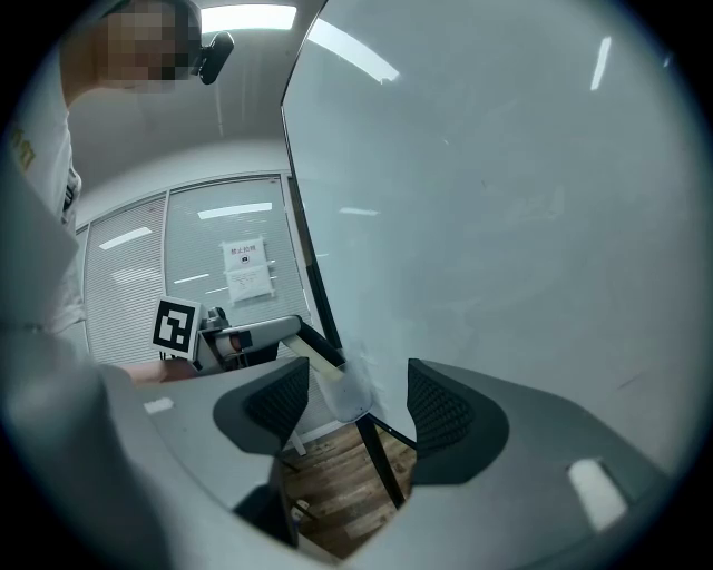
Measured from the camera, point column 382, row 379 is 21.4 centimetres away.
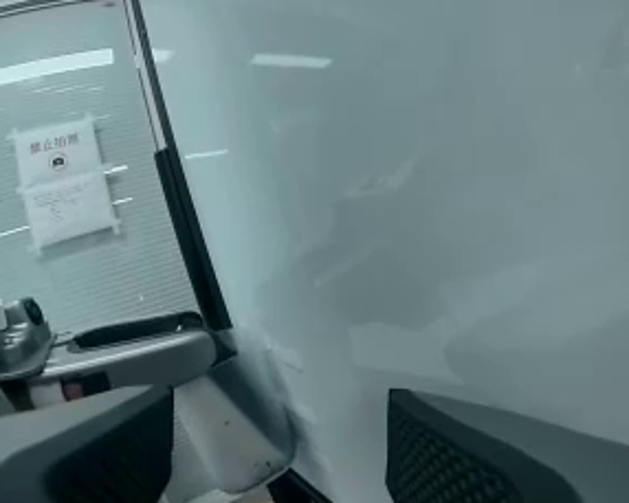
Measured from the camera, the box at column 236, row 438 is 19.4 centimetres away.
